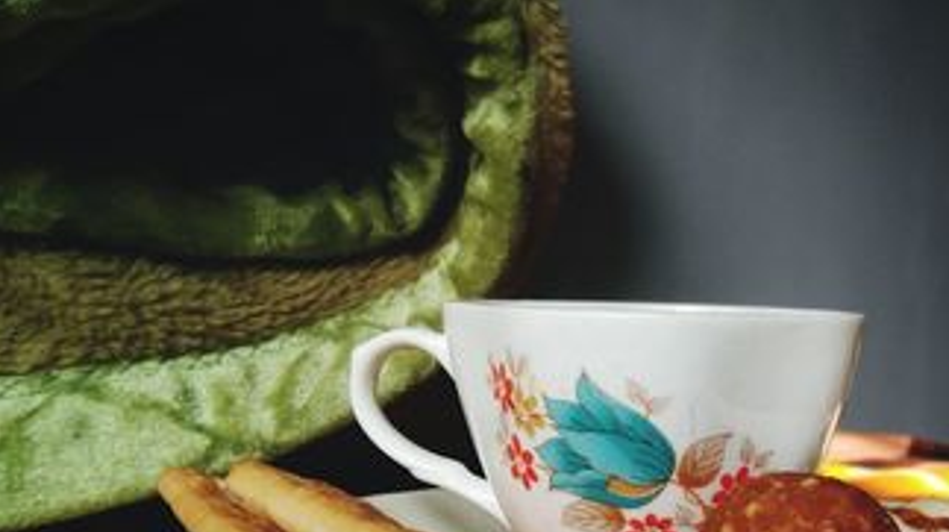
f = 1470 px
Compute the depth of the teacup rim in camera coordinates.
13.3 inches
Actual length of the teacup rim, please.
3.7 inches
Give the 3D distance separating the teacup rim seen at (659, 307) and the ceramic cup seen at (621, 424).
2.1 inches
